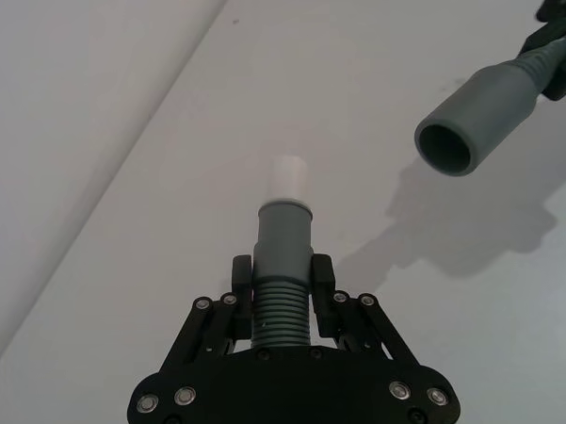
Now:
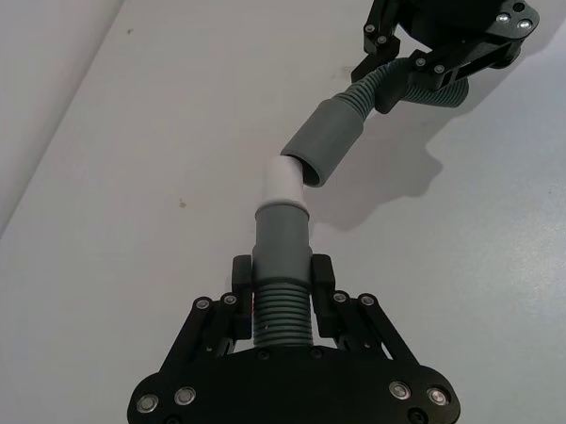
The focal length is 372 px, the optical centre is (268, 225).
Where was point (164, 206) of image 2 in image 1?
[257, 200]
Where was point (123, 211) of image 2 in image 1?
[218, 199]
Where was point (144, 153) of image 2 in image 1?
[241, 144]
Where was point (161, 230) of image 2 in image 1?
[253, 223]
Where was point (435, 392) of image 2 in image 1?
on the gripper
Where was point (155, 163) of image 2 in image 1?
[252, 156]
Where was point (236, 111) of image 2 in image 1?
[336, 113]
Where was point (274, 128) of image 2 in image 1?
[375, 134]
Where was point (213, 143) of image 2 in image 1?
[310, 142]
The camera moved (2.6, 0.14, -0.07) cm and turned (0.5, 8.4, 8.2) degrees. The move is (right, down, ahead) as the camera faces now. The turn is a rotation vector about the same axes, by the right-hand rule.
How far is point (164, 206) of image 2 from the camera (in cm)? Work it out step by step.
Match in image 1: (257, 200)
Lens distortion: small
Corrected for the turn = (257, 200) rotated by (-0.5, -8.4, -8.2) degrees = (199, 209)
Shift in x = 199 - 164 = 35 px
Pixels from centre = 199 - 268 = -69 px
Depth = (focal length * move right - pixels from centre * move ahead) / shift = (372 * 2.6 - (-69) * (-0.07)) / 35 = (967.2 - 4.83) / 35 = 962.37 / 35 = 27.5 cm
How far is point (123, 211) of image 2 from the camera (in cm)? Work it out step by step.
Match in image 1: (218, 199)
Lens distortion: small
Corrected for the turn = (218, 199) rotated by (-0.5, -8.4, -8.2) degrees = (158, 213)
Shift in x = 158 - 123 = 35 px
Pixels from centre = 158 - 268 = -110 px
Depth = (focal length * move right - pixels from centre * move ahead) / shift = (372 * 2.6 - (-110) * (-0.07)) / 35 = (967.2 - 7.7) / 35 = 959.5 / 35 = 27.4 cm
